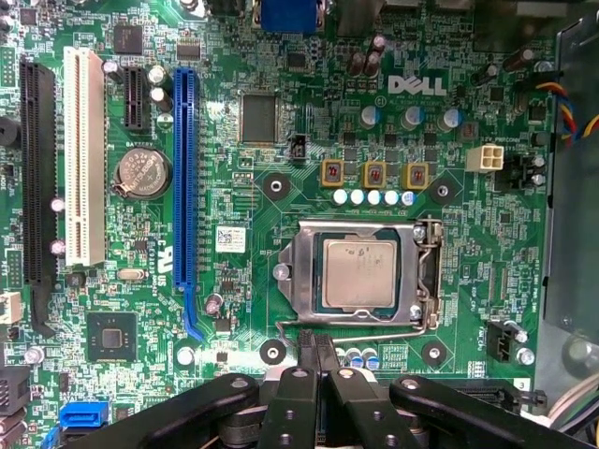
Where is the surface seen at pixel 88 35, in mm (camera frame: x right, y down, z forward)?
(-90, -85, 158)

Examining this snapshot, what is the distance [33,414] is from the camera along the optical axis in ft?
0.55

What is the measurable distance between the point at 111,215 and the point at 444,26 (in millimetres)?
170

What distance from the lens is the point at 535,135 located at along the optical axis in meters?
0.17

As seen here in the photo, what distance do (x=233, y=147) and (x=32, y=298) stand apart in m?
0.10

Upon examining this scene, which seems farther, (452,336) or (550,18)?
(452,336)

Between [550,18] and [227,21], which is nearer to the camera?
[550,18]

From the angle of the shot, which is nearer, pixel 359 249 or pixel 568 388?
pixel 359 249

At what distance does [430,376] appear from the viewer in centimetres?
17.3

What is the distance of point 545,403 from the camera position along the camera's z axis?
0.536 feet

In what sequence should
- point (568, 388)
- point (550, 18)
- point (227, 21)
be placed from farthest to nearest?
point (568, 388) > point (227, 21) > point (550, 18)

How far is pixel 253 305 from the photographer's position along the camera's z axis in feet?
0.55

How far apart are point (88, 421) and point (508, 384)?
0.19 m

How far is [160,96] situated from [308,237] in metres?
0.09

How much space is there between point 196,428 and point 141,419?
1.3cm

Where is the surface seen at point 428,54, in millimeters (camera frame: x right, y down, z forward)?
(58, -79, 165)

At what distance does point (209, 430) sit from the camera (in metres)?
0.10

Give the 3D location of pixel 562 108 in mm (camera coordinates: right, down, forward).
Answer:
(102, -47, 141)

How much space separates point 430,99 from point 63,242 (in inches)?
6.67

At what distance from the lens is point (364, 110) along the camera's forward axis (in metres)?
0.16

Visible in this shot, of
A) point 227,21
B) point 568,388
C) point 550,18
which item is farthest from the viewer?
point 568,388

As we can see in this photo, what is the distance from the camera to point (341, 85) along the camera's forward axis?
0.16m

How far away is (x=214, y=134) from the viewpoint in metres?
0.16
